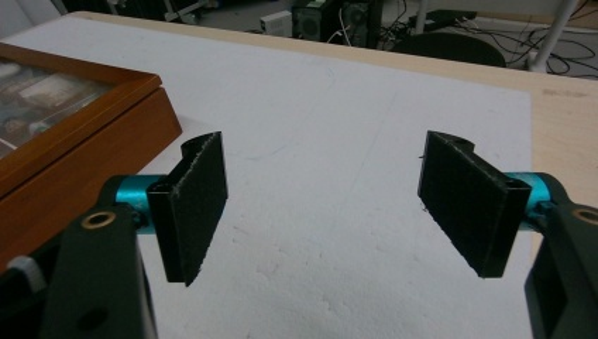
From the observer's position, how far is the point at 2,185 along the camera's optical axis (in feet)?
0.600

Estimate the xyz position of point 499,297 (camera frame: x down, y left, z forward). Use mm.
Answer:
(74, -115, 174)

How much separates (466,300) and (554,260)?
0.130 m

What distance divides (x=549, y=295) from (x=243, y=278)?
0.533ft

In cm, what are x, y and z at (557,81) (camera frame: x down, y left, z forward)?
(-10.2, -30.1, 35.3)

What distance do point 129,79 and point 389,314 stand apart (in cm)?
27.4

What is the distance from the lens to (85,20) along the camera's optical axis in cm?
58.4

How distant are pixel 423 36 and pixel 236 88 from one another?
80.5 cm

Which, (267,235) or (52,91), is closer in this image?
(267,235)

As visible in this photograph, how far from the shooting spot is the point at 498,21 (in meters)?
2.016

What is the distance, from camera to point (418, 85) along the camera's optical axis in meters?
0.336

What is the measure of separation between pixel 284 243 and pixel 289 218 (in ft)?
0.070

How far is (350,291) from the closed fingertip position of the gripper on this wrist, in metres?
0.100

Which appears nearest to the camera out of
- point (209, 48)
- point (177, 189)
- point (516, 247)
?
point (177, 189)

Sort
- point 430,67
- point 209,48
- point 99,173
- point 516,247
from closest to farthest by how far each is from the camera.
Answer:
point 516,247 < point 99,173 < point 430,67 < point 209,48

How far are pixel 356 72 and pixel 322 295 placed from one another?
268mm

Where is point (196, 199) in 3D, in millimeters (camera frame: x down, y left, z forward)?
(9, 29, 86)

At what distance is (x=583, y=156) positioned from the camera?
26.6 centimetres

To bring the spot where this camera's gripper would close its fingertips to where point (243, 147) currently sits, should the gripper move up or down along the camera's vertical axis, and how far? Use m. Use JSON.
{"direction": "up", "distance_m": 0.026}

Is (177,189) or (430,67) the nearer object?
(177,189)

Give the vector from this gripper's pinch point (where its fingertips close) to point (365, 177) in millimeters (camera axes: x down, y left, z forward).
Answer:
(0, -45, 135)

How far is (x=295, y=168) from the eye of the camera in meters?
0.260

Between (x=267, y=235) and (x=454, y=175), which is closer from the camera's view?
(x=454, y=175)

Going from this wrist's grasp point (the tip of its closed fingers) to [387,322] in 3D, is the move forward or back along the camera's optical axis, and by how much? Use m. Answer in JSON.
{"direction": "forward", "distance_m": 0.057}

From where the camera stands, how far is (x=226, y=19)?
2453mm

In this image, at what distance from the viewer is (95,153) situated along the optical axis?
0.229 m

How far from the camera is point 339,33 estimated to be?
1610 millimetres
